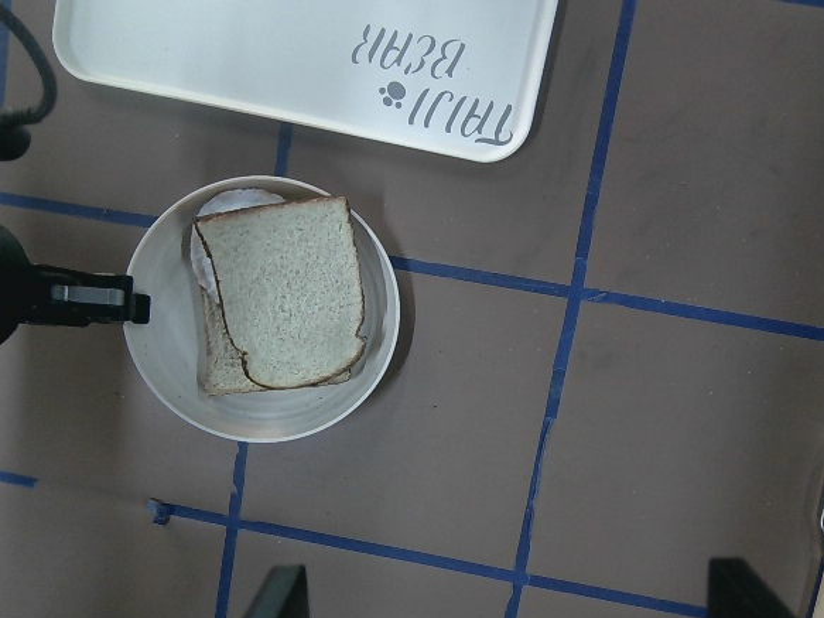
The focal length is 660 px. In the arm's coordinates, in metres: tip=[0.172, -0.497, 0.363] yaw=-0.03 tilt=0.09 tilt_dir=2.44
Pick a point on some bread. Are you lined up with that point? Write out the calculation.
Bread: pixel (284, 314)
Where the gripper would land: (505, 386)
Gap right in the picture ≈ -0.164 m
Gap up in the picture ≈ 0.061 m
Picture right, in the arm's axes = (cos(yaw), sin(yaw)) = (cos(-0.03), sin(-0.03)) = (1.000, -0.030)
Picture up, in the arm's axes = (-sin(yaw), cos(yaw)) = (0.030, 1.000)
Move = gap right · picture right + gap up · picture up = -0.164 · (1.000, -0.030) + 0.061 · (0.030, 1.000) = (-0.162, 0.066) m
Goal = tip + move = (0.172, -0.497) + (-0.162, 0.066) = (0.010, -0.431) m
Distance to move = √((-0.162)² + 0.066²) = 0.175 m
Lined up (within 0.02 m)? 0.175 ≥ 0.02, so no
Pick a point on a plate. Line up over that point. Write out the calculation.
Plate: pixel (167, 345)
Where the gripper would land: (505, 386)
Gap right in the picture ≈ -0.268 m
Gap up in the picture ≈ 0.038 m
Picture right, in the arm's axes = (cos(yaw), sin(yaw)) = (cos(-0.03), sin(-0.03)) = (1.000, -0.030)
Picture up, in the arm's axes = (-sin(yaw), cos(yaw)) = (0.030, 1.000)
Move = gap right · picture right + gap up · picture up = -0.268 · (1.000, -0.030) + 0.038 · (0.030, 1.000) = (-0.267, 0.046) m
Goal = tip + move = (0.172, -0.497) + (-0.267, 0.046) = (-0.095, -0.451) m
Distance to move = √((-0.267)² + 0.046²) = 0.271 m
Lined up to begin with (within 0.02 m)? 0.271 ≥ 0.02, so no
